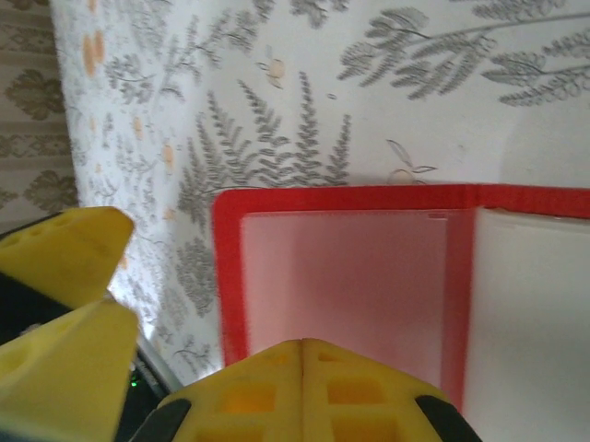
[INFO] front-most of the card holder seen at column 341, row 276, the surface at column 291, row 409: surface at column 291, row 409
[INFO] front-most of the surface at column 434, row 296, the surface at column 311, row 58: surface at column 434, row 296
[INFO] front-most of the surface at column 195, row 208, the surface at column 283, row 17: surface at column 283, row 17
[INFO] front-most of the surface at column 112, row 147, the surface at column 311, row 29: surface at column 311, row 29
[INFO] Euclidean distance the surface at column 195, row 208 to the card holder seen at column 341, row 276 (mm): 129
